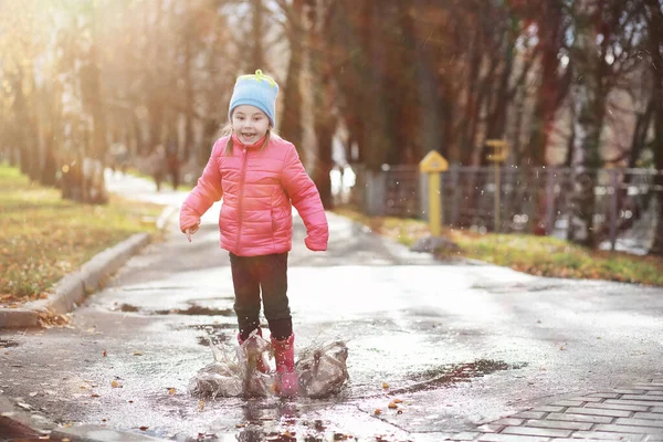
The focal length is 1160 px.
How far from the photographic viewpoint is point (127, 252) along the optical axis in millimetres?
15023

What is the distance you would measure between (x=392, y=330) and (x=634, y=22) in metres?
11.2

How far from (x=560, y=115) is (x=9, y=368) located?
21.0 m

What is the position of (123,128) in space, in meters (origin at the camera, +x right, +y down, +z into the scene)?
(-11.67, -5.17, 65.00)

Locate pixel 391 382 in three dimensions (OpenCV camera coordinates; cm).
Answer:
(33, 88, 632)

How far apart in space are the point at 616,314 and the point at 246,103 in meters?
4.44

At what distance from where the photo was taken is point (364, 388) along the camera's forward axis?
6.17 meters

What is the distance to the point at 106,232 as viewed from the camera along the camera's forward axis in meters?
17.8

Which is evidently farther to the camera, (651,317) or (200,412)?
(651,317)

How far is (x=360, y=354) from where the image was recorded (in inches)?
288

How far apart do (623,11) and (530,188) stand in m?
4.91

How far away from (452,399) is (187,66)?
32260 millimetres

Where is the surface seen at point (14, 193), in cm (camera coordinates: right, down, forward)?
(-970, -83, 3553)

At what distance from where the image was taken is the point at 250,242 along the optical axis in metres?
6.04

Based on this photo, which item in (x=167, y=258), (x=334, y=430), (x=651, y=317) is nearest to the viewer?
(x=334, y=430)

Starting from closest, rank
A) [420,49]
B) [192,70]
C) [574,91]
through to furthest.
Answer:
[574,91] → [420,49] → [192,70]

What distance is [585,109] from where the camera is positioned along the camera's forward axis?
19.0 meters

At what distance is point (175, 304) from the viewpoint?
33.1 feet

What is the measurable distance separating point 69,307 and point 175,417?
168 inches

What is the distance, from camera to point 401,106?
28359 millimetres

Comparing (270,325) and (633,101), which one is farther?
(633,101)

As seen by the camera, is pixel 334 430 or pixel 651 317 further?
pixel 651 317

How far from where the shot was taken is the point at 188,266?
45.8 feet
